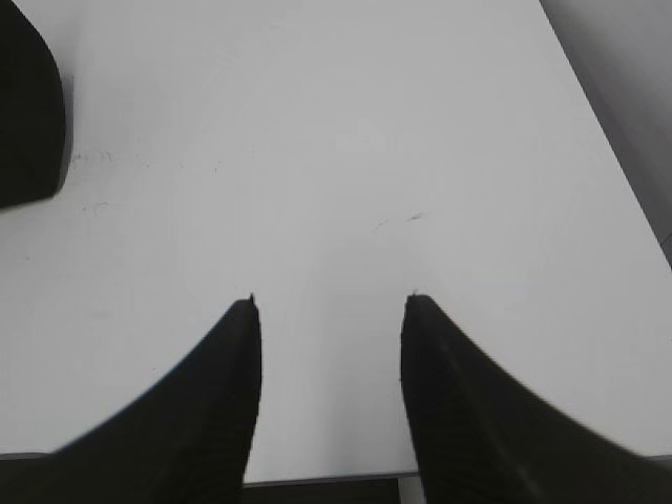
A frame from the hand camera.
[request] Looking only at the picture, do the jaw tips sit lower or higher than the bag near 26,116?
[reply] lower
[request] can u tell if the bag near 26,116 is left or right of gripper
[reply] left
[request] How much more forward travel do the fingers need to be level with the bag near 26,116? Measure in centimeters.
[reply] 28.9 centimeters
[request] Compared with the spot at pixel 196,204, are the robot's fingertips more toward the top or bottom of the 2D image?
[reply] bottom
